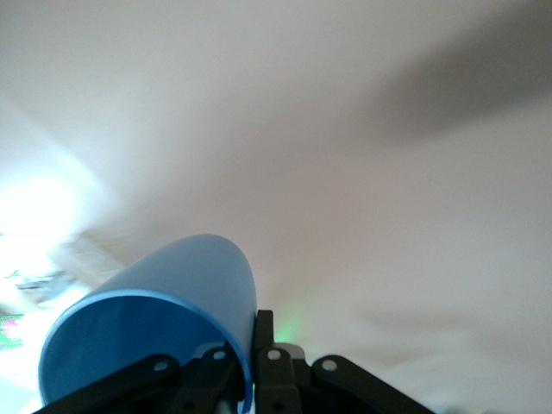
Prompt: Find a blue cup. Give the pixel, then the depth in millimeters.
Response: column 186, row 289, 114 mm

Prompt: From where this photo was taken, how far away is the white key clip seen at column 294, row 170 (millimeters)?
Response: no white key clip visible

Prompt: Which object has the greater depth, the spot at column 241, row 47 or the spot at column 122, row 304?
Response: spot at column 241, row 47

